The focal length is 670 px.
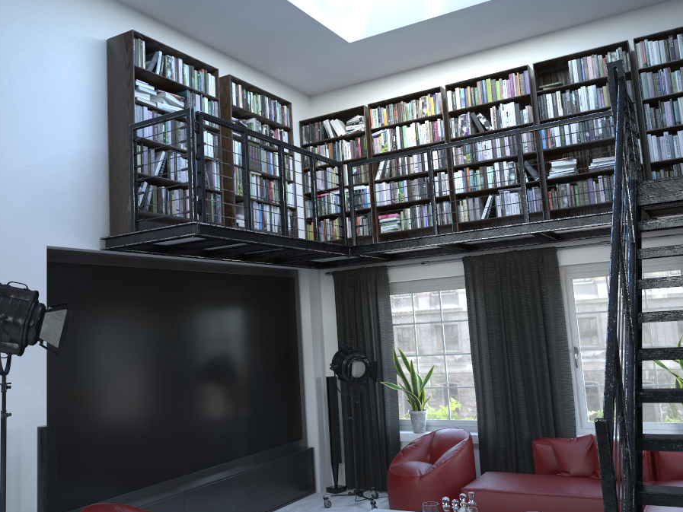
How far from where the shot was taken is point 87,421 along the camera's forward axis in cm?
500

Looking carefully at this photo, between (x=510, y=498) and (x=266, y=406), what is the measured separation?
2561mm

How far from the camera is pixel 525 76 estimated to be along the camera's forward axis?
652cm

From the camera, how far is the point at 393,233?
7.20 m

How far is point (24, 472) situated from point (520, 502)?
3.70 meters

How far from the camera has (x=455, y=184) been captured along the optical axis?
22.3ft

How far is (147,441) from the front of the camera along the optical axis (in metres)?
5.48

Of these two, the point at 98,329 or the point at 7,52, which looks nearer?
the point at 7,52

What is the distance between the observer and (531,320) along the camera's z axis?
6.52 m

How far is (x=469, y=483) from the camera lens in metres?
6.15

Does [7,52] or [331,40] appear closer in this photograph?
[7,52]

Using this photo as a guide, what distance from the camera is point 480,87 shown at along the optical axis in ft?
22.1

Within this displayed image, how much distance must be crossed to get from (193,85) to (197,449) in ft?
10.5

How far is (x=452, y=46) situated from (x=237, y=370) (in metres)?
3.91

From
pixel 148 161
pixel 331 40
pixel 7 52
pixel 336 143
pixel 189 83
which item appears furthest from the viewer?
pixel 336 143

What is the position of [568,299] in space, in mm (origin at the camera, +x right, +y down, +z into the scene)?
(2194, 418, 6560)

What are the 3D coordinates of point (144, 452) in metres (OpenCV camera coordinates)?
(-1.58, 1.57, 5.44)

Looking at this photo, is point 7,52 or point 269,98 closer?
point 7,52

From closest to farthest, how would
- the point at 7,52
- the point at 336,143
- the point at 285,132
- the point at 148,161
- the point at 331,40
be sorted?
the point at 7,52, the point at 148,161, the point at 331,40, the point at 285,132, the point at 336,143

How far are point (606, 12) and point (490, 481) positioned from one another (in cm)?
442

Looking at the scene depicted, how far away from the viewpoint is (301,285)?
7664 millimetres

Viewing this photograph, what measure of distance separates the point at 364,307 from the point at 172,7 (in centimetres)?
363

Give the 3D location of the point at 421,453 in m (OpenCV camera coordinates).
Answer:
(0.77, 1.92, 6.61)
